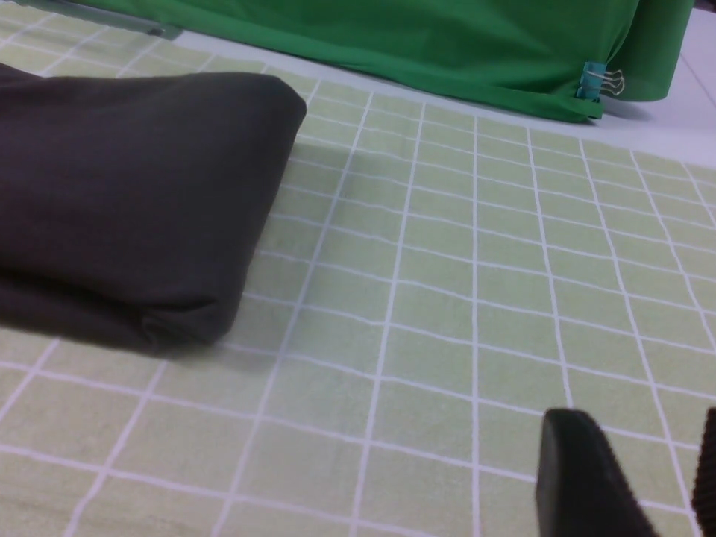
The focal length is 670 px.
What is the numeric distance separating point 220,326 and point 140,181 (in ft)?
0.294

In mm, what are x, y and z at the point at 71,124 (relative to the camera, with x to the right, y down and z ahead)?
(-154, -78, 382)

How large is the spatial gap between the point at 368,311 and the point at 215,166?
0.114 m

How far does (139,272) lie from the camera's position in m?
0.313

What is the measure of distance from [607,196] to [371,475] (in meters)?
0.345

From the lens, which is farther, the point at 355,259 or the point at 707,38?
the point at 707,38

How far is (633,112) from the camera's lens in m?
0.698

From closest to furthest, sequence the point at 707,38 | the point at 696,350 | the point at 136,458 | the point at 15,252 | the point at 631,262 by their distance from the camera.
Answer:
the point at 136,458 < the point at 15,252 < the point at 696,350 < the point at 631,262 < the point at 707,38

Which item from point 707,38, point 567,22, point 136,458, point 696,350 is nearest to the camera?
point 136,458

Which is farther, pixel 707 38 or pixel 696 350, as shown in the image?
pixel 707 38

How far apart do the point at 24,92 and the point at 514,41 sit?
1.362ft

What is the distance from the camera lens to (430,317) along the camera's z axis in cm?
37.0

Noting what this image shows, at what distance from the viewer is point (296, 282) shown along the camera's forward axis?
376mm

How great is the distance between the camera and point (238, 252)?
0.342 metres

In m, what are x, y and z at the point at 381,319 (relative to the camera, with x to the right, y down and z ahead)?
(0.013, 0.027, 0.361)

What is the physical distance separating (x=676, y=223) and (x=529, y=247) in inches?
5.78

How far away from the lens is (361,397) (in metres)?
0.314

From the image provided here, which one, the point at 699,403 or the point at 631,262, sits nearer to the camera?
the point at 699,403

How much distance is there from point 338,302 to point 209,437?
110mm

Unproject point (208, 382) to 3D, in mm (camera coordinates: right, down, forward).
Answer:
(-67, 51, 307)

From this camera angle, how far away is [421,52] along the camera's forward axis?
63.8cm

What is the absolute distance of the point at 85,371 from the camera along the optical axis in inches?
11.92

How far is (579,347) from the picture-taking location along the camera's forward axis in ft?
1.208
